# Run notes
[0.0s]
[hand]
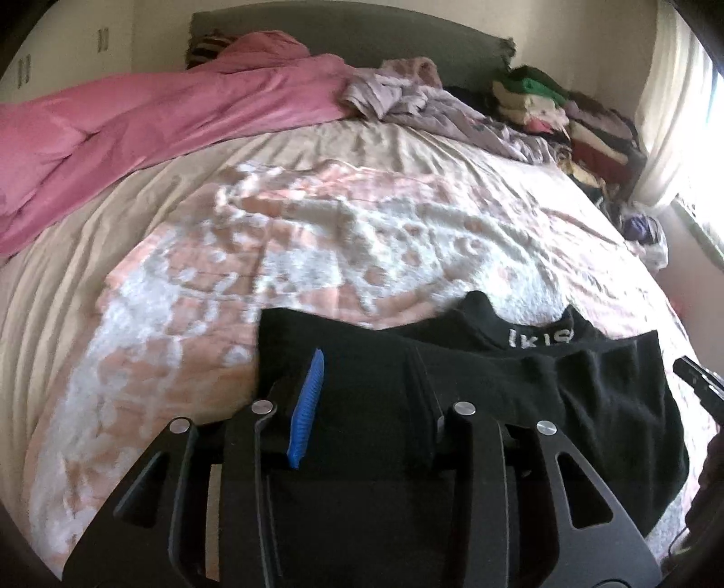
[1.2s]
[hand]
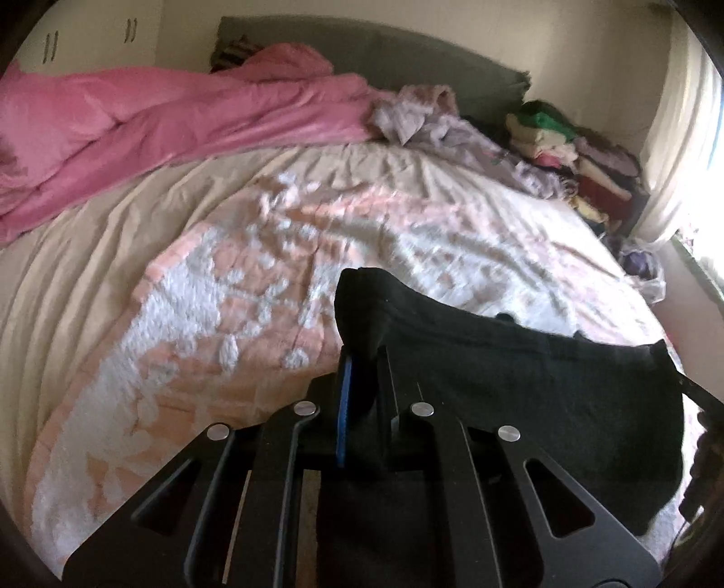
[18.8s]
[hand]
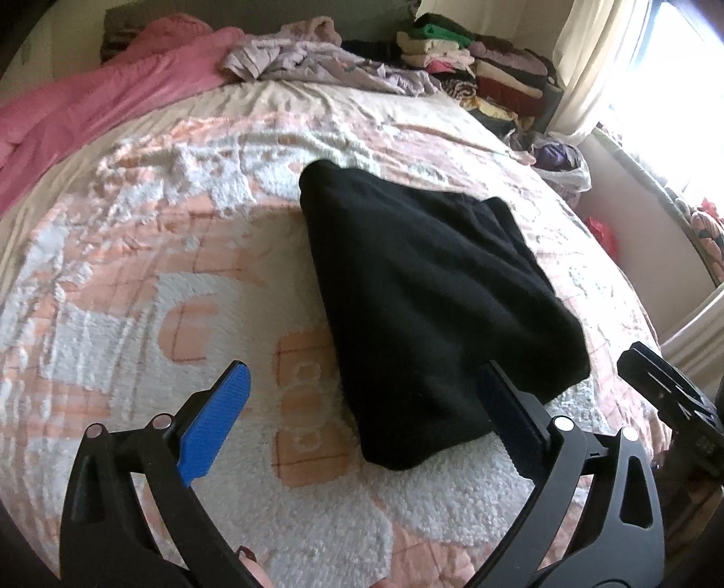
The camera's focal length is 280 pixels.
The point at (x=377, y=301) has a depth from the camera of 6.0 inches.
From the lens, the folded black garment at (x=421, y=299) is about 6.2 inches away.
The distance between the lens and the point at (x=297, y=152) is 13.3 inches.
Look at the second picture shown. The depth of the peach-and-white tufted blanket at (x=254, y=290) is 9.1 inches.
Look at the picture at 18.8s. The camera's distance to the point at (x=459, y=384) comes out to 5.5 inches.
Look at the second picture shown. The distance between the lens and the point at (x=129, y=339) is 6.1 inches.
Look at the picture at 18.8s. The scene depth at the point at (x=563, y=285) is 11.5 inches.
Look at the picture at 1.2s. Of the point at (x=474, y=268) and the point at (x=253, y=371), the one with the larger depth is the point at (x=474, y=268).
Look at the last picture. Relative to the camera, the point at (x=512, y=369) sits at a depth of 6.1 inches.
